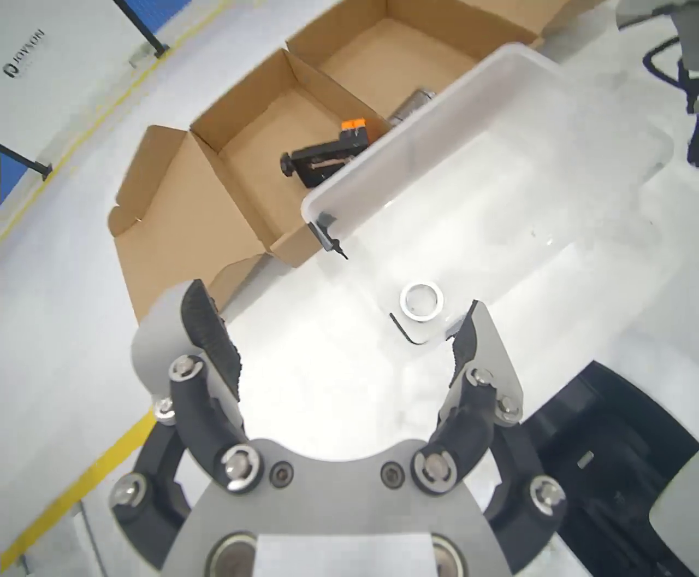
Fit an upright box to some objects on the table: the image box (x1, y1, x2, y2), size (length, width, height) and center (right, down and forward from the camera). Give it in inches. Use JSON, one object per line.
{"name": "clear plastic bin", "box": [301, 45, 673, 344], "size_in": [15.6, 9.3, 4.0], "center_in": [6.5, -4.3, 10.8]}

